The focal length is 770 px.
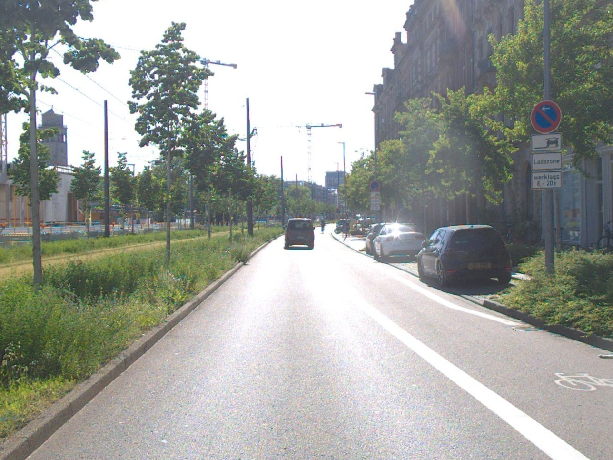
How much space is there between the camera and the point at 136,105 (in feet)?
63.1

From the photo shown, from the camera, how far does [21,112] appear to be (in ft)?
30.5

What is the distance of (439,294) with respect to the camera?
1693cm

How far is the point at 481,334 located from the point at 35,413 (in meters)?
6.90

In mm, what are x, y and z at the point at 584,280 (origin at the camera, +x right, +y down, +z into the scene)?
(4458, 769, 12281)

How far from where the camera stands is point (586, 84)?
65.1ft

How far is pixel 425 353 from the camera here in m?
9.25

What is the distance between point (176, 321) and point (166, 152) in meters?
8.99

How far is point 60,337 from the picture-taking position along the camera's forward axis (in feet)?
24.9

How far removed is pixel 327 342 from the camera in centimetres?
1007

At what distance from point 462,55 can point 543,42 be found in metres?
32.9

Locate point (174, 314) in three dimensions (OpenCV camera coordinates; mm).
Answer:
(-2009, 1219, 11708)

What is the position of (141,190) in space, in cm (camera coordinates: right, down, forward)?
(-1471, -337, 6854)

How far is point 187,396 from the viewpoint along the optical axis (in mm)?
6928

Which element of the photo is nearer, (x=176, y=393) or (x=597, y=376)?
(x=176, y=393)

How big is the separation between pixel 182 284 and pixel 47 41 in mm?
7604

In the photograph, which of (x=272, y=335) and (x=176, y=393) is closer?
(x=176, y=393)

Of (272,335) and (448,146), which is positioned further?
(448,146)

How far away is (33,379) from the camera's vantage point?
6.67 meters

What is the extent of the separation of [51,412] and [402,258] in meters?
25.3

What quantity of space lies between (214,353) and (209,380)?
1.46 m

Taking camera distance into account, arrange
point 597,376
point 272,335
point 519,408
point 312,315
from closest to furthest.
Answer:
point 519,408 → point 597,376 → point 272,335 → point 312,315

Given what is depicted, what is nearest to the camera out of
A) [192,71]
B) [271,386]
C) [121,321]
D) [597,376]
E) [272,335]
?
[271,386]
